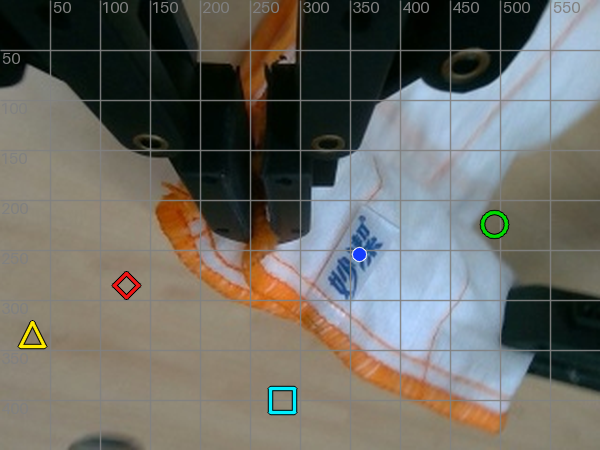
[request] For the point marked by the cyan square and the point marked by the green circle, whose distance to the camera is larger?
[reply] point marked by the cyan square
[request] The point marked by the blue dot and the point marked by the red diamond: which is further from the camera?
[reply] point marked by the red diamond
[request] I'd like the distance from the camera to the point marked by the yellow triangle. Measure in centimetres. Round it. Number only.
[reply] 22
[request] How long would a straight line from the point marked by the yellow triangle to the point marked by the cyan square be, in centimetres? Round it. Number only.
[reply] 16
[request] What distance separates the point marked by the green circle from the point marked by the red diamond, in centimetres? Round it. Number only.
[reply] 19
